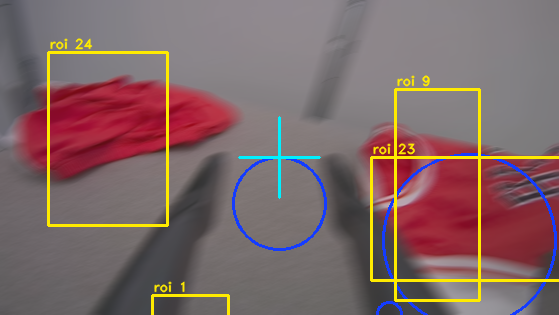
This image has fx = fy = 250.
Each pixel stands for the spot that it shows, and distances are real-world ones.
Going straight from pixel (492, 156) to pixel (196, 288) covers 0.360m.
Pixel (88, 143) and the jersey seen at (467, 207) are 0.396m apart.
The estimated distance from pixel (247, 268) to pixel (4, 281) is 0.177m.
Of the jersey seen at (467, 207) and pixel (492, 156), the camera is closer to the jersey seen at (467, 207).
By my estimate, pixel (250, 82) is 0.780m from the camera.
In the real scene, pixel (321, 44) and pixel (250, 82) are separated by 0.242m, point to point.
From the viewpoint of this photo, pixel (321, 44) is 0.710m away.
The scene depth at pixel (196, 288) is 0.188m.
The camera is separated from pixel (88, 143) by 0.233m.
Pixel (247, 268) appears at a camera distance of 0.208m.
